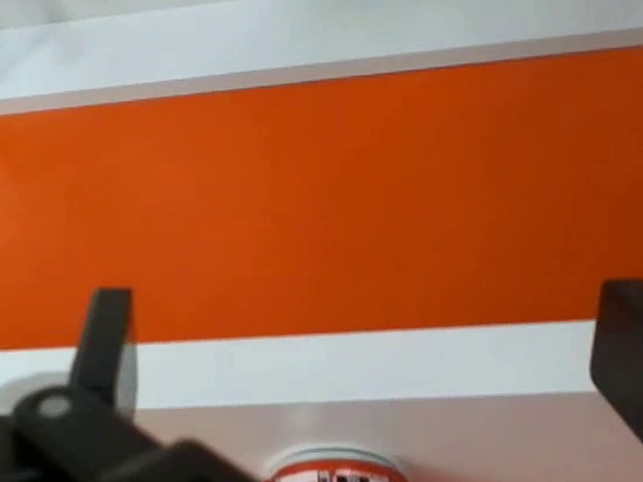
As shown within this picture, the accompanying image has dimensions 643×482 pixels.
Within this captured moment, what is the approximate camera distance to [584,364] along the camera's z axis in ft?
0.935

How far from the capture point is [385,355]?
29.7 cm

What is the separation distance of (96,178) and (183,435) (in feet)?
1.310

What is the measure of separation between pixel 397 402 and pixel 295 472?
5.1 cm

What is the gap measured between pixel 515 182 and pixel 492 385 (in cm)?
36.6

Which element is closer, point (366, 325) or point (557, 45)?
point (366, 325)

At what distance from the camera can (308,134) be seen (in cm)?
67.9

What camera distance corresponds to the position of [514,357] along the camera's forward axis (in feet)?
0.957

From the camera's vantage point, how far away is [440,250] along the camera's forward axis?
602 mm

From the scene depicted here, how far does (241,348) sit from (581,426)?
0.120 metres

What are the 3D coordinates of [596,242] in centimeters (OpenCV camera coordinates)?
(17.8, 0.1, 59.8)

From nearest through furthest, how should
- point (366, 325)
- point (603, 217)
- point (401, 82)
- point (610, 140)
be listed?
1. point (366, 325)
2. point (603, 217)
3. point (610, 140)
4. point (401, 82)

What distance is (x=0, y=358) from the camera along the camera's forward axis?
1.001ft

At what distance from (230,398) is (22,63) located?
0.550 metres

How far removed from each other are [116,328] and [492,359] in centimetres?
18.1

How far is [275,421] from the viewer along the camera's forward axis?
0.299 m

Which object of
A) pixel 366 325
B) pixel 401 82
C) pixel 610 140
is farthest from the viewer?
pixel 401 82

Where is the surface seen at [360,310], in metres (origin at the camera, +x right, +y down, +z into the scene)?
(0.024, 0.045, 0.574)

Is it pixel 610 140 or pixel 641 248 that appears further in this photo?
pixel 610 140

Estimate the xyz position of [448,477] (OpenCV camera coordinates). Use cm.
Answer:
(4.8, 9.1, 34.2)

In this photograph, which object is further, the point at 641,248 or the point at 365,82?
the point at 365,82

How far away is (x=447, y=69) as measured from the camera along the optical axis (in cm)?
71.2

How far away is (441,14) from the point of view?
73.6 centimetres
